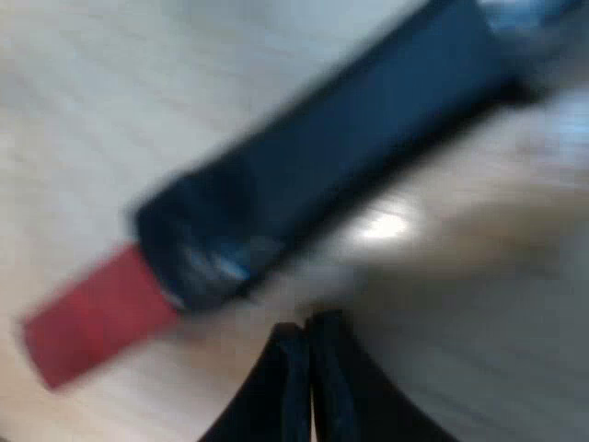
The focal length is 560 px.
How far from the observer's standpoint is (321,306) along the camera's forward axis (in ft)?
0.404

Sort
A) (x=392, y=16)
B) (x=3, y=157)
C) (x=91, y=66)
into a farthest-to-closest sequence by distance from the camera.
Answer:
(x=3, y=157) → (x=91, y=66) → (x=392, y=16)

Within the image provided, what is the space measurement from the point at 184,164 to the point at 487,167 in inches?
2.72

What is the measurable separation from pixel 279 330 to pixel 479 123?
0.053 metres

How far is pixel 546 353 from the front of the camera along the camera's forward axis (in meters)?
0.103

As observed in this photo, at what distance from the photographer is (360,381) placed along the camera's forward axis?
0.084 metres

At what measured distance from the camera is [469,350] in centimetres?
11.0

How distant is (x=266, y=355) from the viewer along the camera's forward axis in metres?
0.097

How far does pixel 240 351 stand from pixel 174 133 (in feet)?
0.179

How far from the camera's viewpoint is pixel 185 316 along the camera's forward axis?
10.6cm

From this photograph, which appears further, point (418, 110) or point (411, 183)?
point (411, 183)

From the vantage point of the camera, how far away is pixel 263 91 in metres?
0.119

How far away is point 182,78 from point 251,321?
0.058 metres

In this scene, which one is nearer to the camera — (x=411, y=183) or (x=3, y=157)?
(x=411, y=183)

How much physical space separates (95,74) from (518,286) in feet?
0.360

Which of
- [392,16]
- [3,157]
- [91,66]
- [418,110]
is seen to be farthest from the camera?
[3,157]

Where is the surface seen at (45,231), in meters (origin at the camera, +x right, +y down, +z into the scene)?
(-0.074, 0.000, 0.162)

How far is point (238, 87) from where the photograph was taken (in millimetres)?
121

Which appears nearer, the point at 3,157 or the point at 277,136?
the point at 277,136

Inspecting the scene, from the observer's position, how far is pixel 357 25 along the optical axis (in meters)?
0.106

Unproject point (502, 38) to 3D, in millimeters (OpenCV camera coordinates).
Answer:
(26, -25, 75)

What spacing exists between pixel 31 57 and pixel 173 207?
3.28 inches

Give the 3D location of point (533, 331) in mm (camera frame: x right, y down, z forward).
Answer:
(42, 18, 103)
